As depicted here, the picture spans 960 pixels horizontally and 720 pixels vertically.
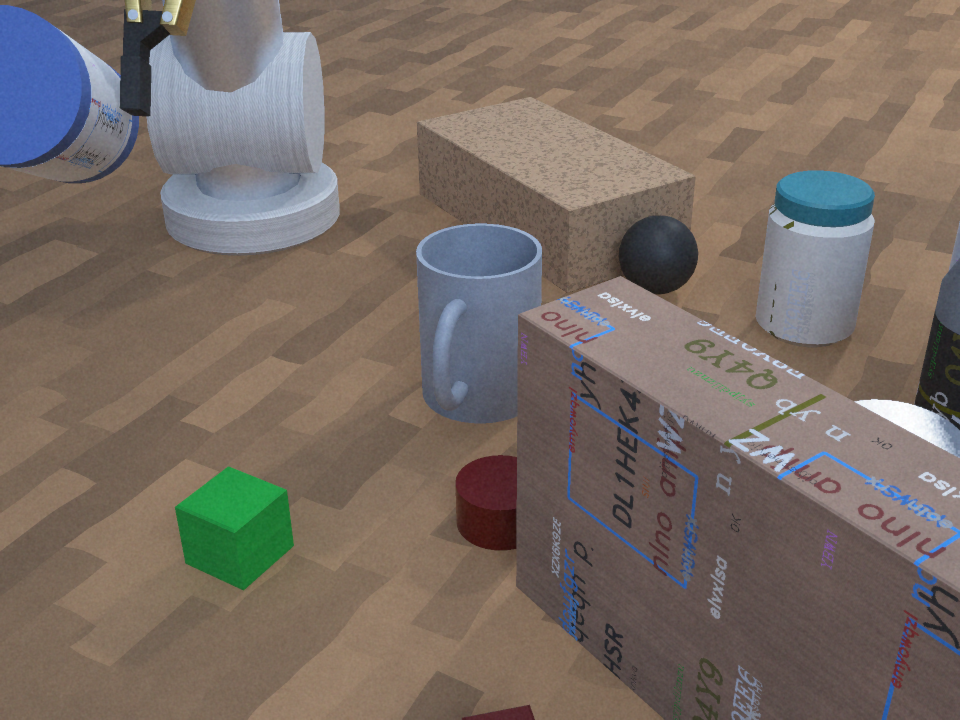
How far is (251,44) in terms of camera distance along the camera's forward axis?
2.741ft

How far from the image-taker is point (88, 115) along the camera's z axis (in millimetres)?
471

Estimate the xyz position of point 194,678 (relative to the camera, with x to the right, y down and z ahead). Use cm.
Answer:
(-13.1, 14.6, 52.6)

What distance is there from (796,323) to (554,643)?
0.320 metres

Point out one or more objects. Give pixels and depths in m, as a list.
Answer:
- ball (658, 254): 0.802 m
- mug (474, 317): 0.661 m

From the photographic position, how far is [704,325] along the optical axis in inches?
18.99

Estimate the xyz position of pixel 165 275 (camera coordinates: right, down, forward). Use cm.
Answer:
(-23.9, -6.4, 87.3)

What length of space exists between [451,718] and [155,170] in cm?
70.3

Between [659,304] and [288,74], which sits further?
[288,74]

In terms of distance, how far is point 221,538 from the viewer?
562 millimetres

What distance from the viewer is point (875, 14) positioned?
4.874 ft

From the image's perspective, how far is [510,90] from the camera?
1.240 m

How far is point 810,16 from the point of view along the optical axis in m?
1.481

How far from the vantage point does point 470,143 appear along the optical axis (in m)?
0.920

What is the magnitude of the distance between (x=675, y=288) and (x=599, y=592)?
357mm

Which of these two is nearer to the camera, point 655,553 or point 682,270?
point 655,553

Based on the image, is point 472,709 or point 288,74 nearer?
point 472,709

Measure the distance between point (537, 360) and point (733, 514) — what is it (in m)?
0.115
